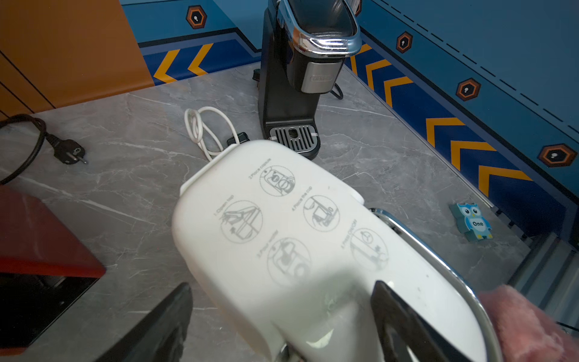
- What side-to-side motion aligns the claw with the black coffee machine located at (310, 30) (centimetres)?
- 3.3 cm to the right
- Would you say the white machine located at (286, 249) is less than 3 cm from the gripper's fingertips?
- yes
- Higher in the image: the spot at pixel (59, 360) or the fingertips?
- the fingertips
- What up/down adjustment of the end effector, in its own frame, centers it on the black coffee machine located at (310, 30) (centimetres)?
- 12.5 cm up
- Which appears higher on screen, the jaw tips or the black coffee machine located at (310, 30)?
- the black coffee machine located at (310, 30)
